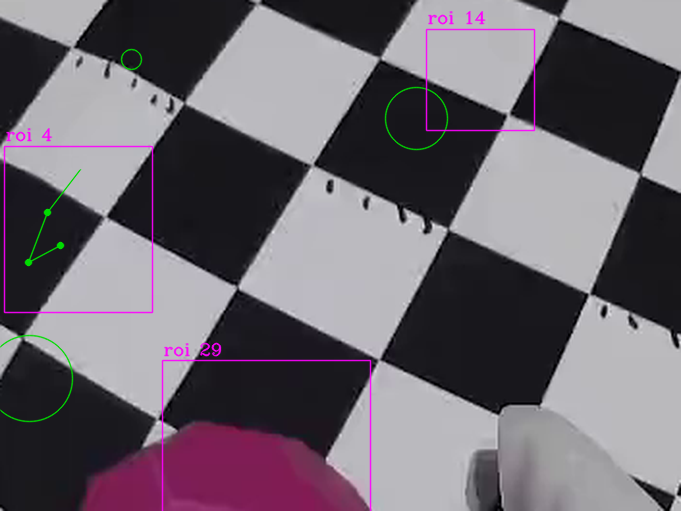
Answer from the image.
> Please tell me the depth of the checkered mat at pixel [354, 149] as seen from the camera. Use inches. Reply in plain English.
The scene depth at the checkered mat at pixel [354, 149] is 5.6 inches.
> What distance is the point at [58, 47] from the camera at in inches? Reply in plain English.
The distance between the lens and the point at [58, 47] is 5.9 inches.
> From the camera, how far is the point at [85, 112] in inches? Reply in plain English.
The camera is separated from the point at [85, 112] by 5.7 inches.
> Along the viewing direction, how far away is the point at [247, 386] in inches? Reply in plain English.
Relative to the camera, the point at [247, 386] sits at a depth of 5.0 inches.
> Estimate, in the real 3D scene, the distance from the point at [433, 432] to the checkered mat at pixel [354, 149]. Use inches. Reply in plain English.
Between the point at [433, 432] and the checkered mat at pixel [354, 149], the distance is 1.6 inches.
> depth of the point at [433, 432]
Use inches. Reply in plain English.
The point at [433, 432] is at a depth of 4.9 inches.
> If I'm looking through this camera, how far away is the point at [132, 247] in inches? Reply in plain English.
The point at [132, 247] appears at a camera distance of 5.3 inches.
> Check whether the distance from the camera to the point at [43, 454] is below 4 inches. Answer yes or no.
no
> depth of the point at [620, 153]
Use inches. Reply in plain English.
The point at [620, 153] appears at a camera distance of 5.6 inches.
